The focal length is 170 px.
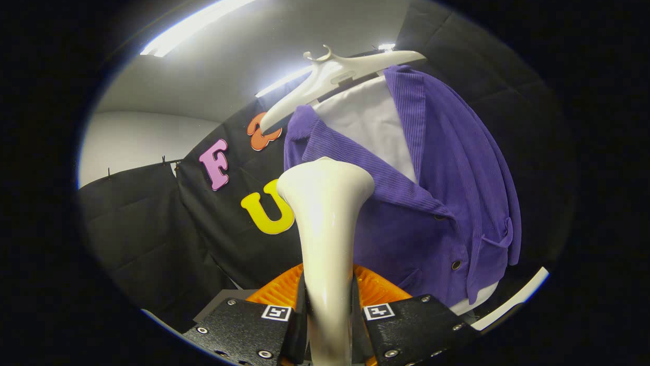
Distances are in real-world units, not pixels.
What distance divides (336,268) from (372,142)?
201 millimetres

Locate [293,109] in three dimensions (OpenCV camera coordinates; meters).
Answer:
(-0.060, -0.165, 0.303)

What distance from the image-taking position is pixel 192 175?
91.2 cm

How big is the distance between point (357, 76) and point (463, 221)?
1.070ft

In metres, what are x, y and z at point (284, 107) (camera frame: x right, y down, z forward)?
(-0.081, -0.174, 0.308)

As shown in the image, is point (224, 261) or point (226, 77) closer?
point (224, 261)

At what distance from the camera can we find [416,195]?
19.2 cm

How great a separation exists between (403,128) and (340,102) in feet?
0.38

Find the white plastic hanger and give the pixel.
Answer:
(332, 77)

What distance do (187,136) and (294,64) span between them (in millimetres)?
1729

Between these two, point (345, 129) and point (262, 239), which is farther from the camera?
point (262, 239)

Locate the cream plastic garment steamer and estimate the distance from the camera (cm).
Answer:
(326, 224), 10.4 cm

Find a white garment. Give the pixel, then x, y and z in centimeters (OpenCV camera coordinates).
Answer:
[373, 130], at (7.2, -9.0, 23.5)

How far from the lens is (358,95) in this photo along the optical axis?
9.64 inches

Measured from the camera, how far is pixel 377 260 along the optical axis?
240mm

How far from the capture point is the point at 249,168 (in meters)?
0.89

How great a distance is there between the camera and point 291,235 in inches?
33.61

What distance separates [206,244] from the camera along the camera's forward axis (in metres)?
0.91

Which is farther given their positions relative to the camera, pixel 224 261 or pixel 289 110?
pixel 224 261

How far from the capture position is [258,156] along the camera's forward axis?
882 mm

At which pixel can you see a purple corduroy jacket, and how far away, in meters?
(447, 177), 0.191 meters
